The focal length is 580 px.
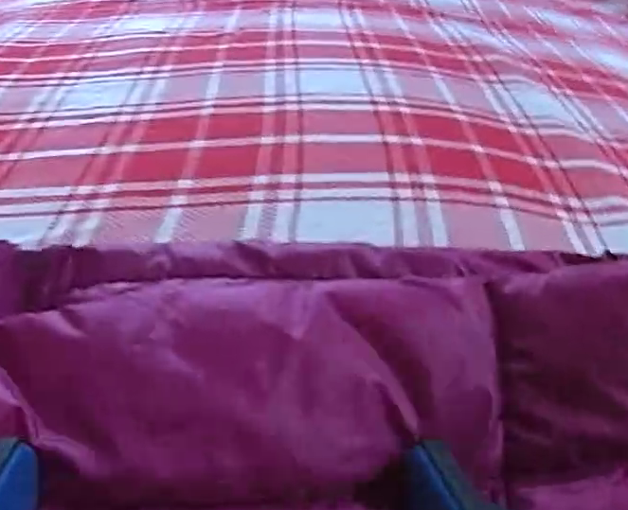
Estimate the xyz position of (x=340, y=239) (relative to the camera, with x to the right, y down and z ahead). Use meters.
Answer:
(0.012, -0.007, 0.255)

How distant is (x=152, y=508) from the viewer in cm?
11.2

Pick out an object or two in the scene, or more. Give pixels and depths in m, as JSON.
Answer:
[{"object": "plaid bed", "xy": [279, 120], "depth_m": 0.342}]

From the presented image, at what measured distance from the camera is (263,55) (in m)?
0.43

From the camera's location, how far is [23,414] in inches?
4.40

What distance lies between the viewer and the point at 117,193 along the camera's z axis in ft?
0.90

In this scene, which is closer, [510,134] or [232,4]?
[510,134]

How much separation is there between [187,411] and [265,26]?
1.476 feet

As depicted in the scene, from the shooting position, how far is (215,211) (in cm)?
26.6

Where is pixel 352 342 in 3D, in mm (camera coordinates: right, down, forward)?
(9, 19, 126)

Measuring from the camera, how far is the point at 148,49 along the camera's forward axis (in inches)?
17.30

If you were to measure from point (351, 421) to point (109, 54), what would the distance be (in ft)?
1.35

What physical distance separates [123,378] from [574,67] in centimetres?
52.4

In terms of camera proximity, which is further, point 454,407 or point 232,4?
point 232,4

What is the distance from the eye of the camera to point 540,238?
269 mm

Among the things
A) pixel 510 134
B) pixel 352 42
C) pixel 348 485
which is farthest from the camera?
pixel 352 42

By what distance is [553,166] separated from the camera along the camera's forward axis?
1.085 ft

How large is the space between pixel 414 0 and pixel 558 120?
1.037 ft
